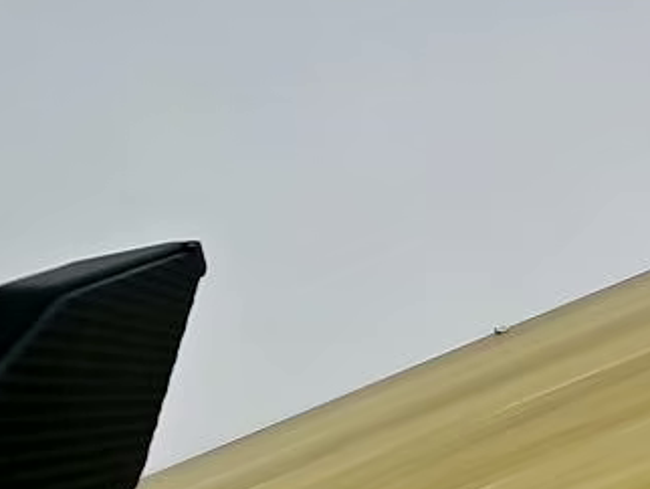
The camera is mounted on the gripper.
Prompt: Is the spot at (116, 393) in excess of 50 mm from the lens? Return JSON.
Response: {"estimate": true}

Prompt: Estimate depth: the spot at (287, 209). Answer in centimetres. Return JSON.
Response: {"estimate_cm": 73.6}

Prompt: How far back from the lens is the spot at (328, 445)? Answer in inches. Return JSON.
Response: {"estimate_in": 25.8}

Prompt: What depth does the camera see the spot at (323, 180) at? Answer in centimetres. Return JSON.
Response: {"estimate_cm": 72.4}

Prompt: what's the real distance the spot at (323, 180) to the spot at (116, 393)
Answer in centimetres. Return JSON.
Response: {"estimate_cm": 64.8}

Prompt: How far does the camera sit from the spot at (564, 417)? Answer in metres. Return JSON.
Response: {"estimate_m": 0.493}

